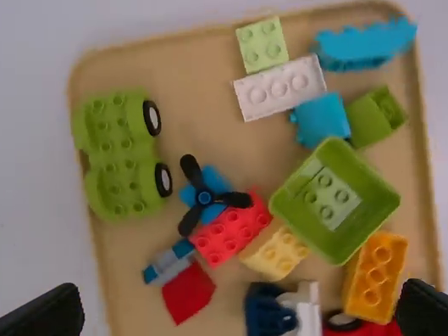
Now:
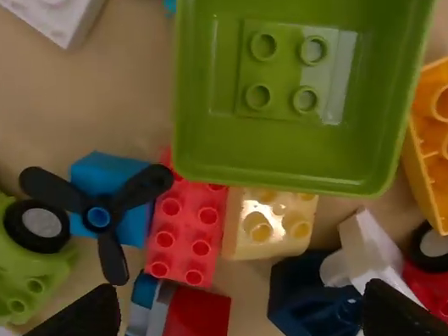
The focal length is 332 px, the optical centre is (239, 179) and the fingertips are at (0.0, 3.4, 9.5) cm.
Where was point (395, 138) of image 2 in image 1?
[354, 249]
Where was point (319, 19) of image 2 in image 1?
[353, 187]
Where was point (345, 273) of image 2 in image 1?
[294, 301]
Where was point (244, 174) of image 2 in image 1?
[290, 223]
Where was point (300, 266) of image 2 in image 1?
[269, 288]
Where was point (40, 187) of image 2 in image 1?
[186, 166]
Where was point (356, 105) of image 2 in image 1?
[345, 229]
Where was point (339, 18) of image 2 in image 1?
[360, 192]
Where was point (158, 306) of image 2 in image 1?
[184, 261]
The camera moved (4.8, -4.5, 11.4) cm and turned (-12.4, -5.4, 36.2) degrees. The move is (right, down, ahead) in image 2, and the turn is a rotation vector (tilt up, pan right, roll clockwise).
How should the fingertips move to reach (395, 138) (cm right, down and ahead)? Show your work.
In image 1: (354, 249)
Lens distortion: small
With the camera's turn undone = (354, 249) rotated by (12.4, 5.4, -36.2) degrees = (387, 88)
Parallax in y = 88 - 138 = -50 px
Pixels from centre = 88 - 179 = -91 px
Depth = (focal length * move down - pixels from centre * move ahead) / parallax = (332 * (-4.5) - (-91) * 11.4) / (-50) = (-1494 - (-1037.4)) / (-50) = -456.6 / (-50) = 9.1 cm
Right of the camera = (x - centre x) * depth / focal length = (395 - 239) * 9.1 / 332 = 4.3 cm
Down from the camera = (y - centre y) * depth / focal length = (138 - 179) * 9.1 / 332 = -1.1 cm
From the fingertips = (right, down, depth) - fingertips = (4.3, -1.1, 9.1) - (0.0, 3.4, 9.5) = (4.3, -4.5, -0.4) cm
Between the fingers? no
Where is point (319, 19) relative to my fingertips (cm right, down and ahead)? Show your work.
In image 1: (353, 187)
Lens distortion: small
With the camera's turn undone = (353, 187) rotated by (12.4, 5.4, -36.2) degrees = (351, 33)
Parallax in x = 351 - 319 = 32 px
Pixels from centre = 351 - 239 = 112 px
Depth = (focal length * move right - pixels from centre * move ahead) / parallax = (332 * 4.8 - 112 * 11.4) / 32 = (1593.6 - 1276.8) / 32 = 316.8 / 32 = 9.9 cm
Right of the camera = (x - centre x) * depth / focal length = (319 - 239) * 9.9 / 332 = 2.4 cm
Down from the camera = (y - centre y) * depth / focal length = (19 - 179) * 9.9 / 332 = -4.8 cm
From the fingertips = (right, down, depth) - fingertips = (2.4, -4.8, 9.9) - (0.0, 3.4, 9.5) = (2.4, -8.2, 0.4) cm
Between the fingers? no
